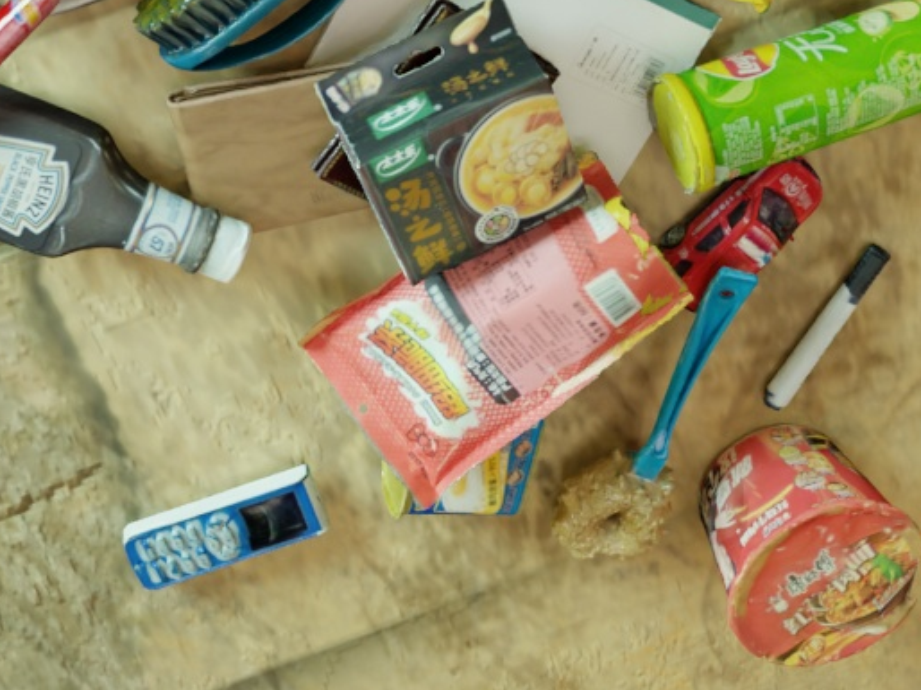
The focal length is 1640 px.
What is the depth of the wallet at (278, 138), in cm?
92.0
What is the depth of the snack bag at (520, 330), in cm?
95.9
